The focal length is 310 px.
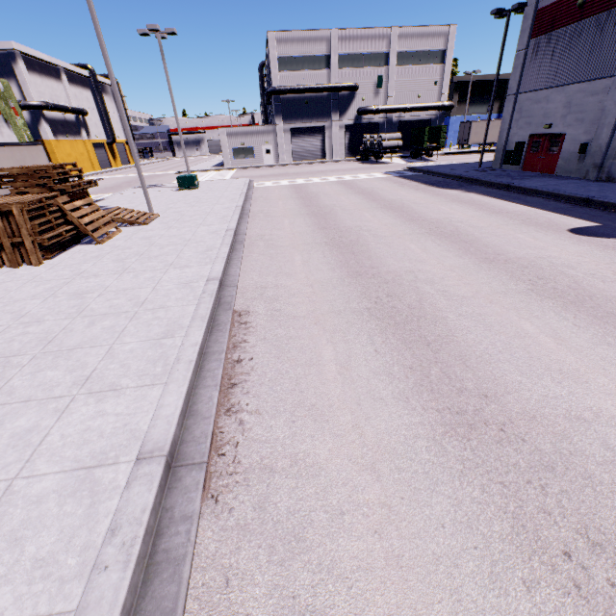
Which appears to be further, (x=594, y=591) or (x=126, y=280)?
(x=126, y=280)

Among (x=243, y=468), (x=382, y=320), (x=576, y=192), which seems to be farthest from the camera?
(x=576, y=192)

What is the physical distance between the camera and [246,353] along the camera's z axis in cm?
545

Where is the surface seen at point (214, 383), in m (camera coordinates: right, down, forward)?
(-1.44, 1.16, 4.71)

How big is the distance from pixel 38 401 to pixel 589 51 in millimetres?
27948

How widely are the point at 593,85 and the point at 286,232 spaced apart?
1970cm

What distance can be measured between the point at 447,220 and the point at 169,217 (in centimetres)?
1277

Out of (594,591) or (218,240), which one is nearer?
(594,591)

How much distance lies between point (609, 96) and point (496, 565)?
23.7 metres

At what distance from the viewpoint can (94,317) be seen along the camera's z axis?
6.42m

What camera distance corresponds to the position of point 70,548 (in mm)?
2688

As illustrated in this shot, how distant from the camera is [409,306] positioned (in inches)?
259

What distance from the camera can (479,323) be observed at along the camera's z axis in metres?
5.85

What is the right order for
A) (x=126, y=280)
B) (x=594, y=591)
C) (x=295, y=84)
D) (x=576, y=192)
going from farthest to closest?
1. (x=295, y=84)
2. (x=576, y=192)
3. (x=126, y=280)
4. (x=594, y=591)

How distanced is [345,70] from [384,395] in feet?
164

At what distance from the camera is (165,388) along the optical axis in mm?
4363

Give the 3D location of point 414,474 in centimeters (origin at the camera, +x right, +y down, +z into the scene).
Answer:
(116, 182, 336)

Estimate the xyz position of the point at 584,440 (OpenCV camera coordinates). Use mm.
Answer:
(3234, 1547, 3600)

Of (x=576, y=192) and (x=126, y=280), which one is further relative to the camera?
(x=576, y=192)

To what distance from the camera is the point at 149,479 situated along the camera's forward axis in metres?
3.17

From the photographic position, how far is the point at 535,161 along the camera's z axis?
21406 mm

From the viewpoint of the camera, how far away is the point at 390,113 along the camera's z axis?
43.5 meters

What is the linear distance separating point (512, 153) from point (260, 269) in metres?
24.4
